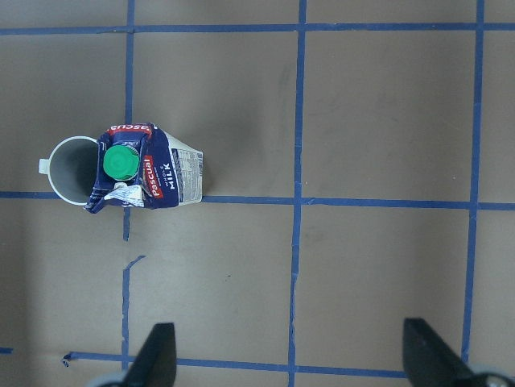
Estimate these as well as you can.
Q: sideways move needed to align with the milk at pixel 144,176?
A: 4.8 inches to the left.
Q: Give the depth of the milk at pixel 144,176 relative to the camera.
A: I'd estimate 14.1 inches.
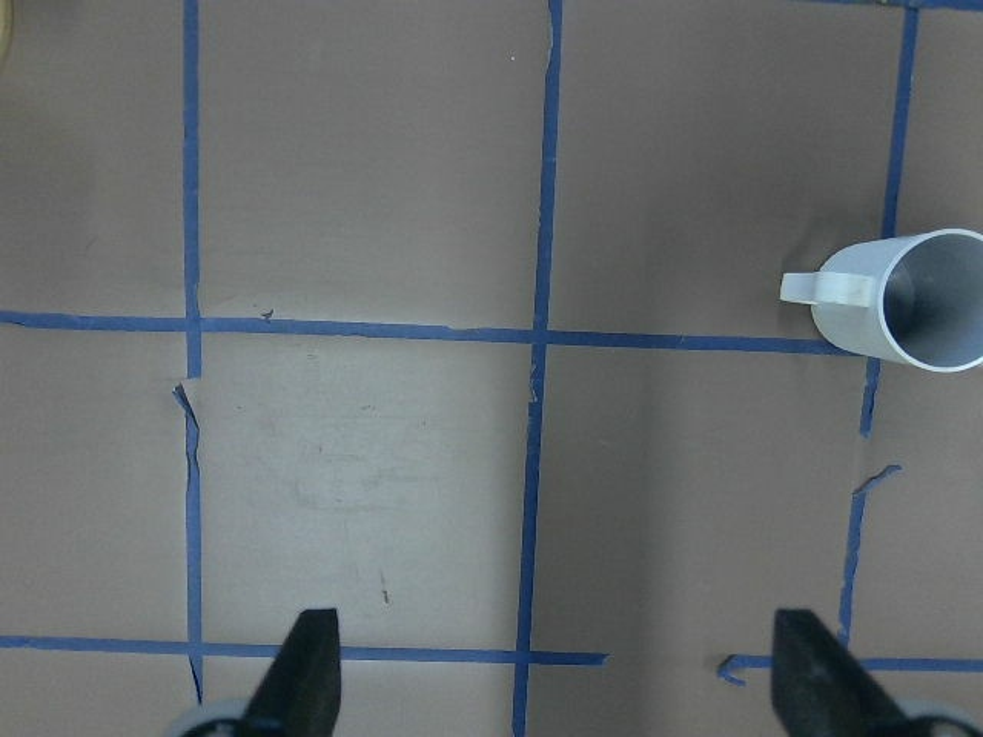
Q: sideways move needed to align with the cup at pixel 906,301?
A: 10.7 inches to the right.
Q: Give the depth of the cup at pixel 906,301 relative to the camera.
A: I'd estimate 19.6 inches.
